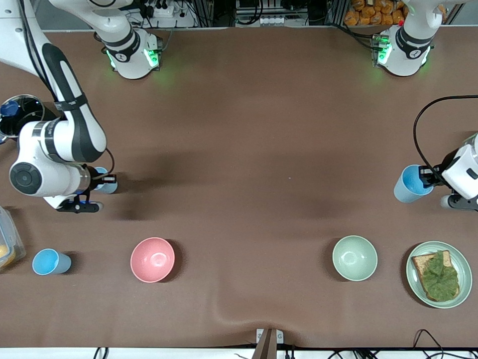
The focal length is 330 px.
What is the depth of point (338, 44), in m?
1.308
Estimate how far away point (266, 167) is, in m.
1.139
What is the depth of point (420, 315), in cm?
96.7
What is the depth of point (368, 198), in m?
1.092
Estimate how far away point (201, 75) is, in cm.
128.2
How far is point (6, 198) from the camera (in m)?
1.124
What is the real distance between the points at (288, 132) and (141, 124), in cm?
54.3
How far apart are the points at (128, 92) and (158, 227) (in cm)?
54.9
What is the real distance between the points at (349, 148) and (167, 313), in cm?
80.2
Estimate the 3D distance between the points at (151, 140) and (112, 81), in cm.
31.5
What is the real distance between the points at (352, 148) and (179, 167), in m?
0.611
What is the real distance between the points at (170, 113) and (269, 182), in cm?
46.2
